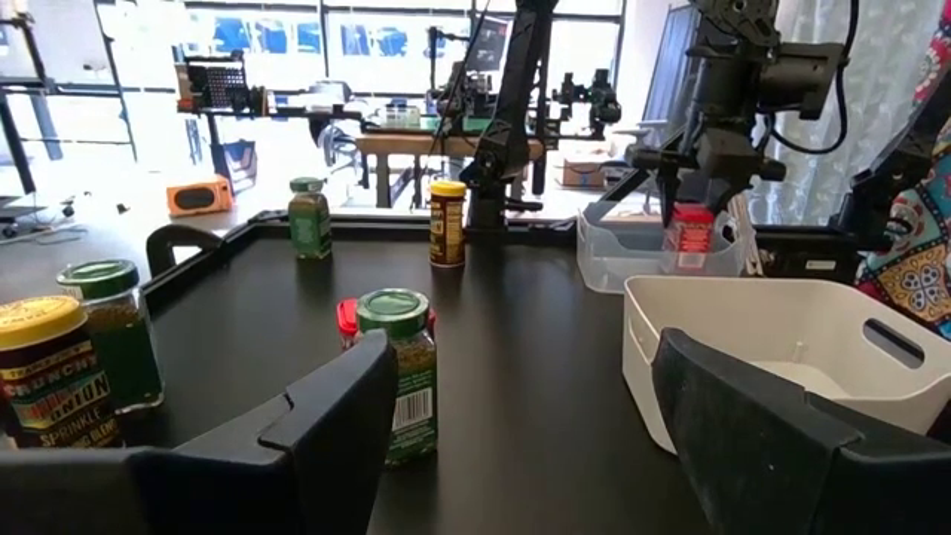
Looking through the camera, which side of the green-lidded jar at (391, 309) does the lid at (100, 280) not sit on, right or left?
Answer:
Right
If a tool sits on the left side of the lid in the camera's view and pushes it sideways, will the lid move away from the gripper?
Answer:
No
